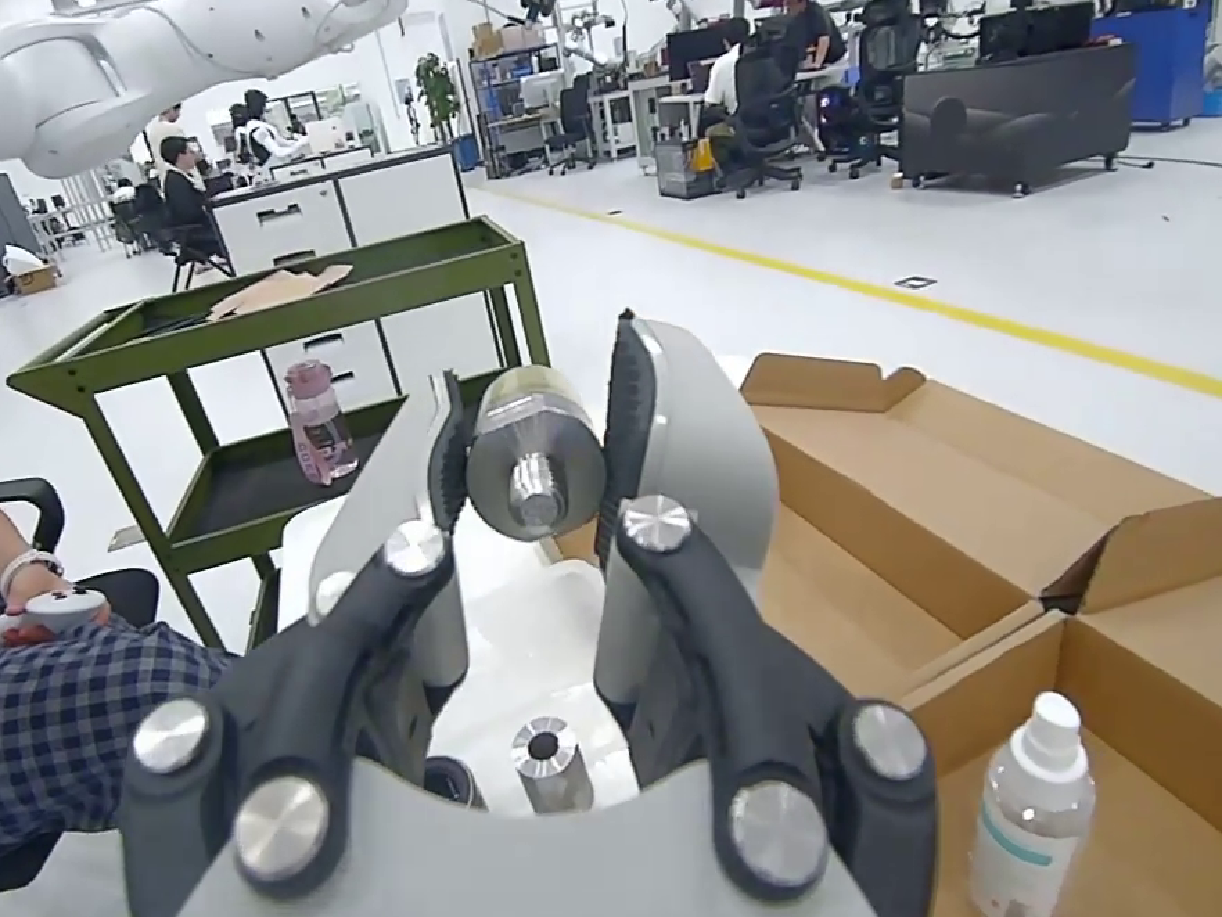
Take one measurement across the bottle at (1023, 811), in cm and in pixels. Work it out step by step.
Real size ≈ 3.9 cm
Opposite edges: (980, 802), (1090, 825)
Size in the image = √((1090 − 980)² + (825 − 802)²) = 112 px
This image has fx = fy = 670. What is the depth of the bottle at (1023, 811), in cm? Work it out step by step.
Distance = focal length × real size / size in the image = 670 × 3.9 / 112 = 23.3 cm
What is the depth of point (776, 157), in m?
4.542
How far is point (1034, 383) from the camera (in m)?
1.696
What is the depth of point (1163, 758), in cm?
29.7
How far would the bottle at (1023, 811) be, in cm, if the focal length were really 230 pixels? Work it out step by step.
Distance = focal length × real size / size in the image = 230 × 3.9 / 112 = 8.0 cm
